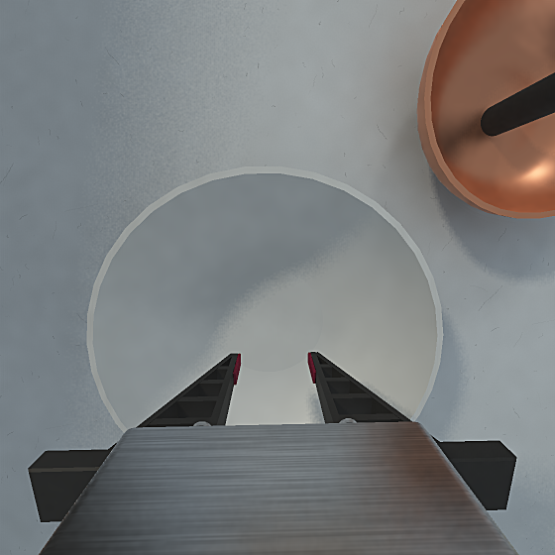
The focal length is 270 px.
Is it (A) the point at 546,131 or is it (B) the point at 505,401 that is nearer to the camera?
(A) the point at 546,131

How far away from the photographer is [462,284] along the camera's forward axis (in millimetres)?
181

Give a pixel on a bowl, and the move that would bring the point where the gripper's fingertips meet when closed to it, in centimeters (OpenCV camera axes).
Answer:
(263, 298), offset (-0.8, -2.5, 4.8)

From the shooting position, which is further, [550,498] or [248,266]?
[550,498]

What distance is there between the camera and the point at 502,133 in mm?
159

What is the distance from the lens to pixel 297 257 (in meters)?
0.170

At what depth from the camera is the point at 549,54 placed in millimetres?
148

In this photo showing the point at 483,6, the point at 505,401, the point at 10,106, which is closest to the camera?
the point at 483,6

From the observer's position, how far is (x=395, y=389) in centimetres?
15.7

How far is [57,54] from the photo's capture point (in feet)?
0.493

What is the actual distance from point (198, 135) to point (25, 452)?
0.264m

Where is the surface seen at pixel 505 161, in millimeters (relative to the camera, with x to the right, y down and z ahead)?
(139, -71, 162)

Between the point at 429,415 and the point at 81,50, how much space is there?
0.328 metres

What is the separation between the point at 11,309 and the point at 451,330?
11.90 inches

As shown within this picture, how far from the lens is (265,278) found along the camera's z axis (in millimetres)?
174

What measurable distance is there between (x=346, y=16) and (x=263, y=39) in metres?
0.048

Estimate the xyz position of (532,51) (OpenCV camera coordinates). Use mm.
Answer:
(143, -127, 149)

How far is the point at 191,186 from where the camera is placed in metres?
0.119
